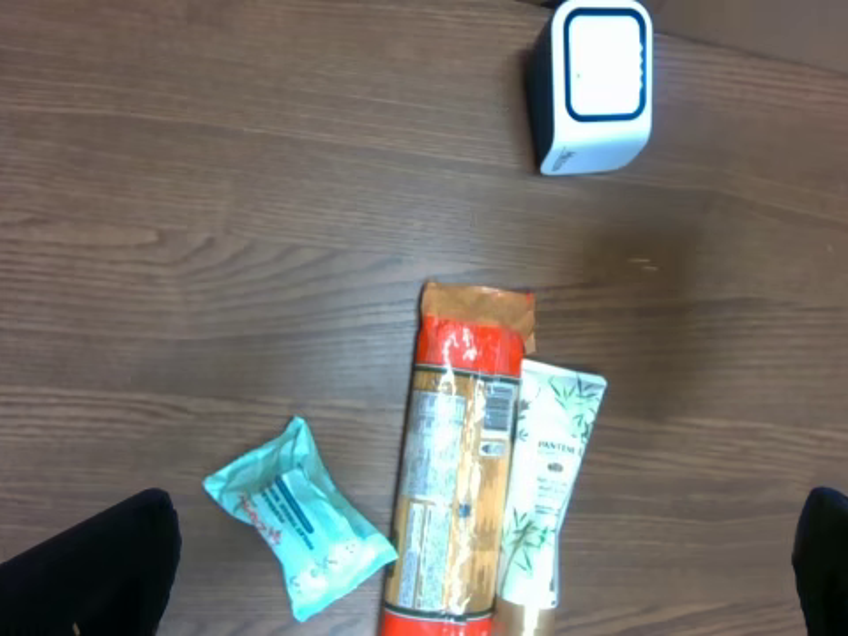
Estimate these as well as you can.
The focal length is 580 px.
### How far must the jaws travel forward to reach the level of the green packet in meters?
0.238 metres.

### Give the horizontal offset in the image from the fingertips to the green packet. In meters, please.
0.139 metres to the left.

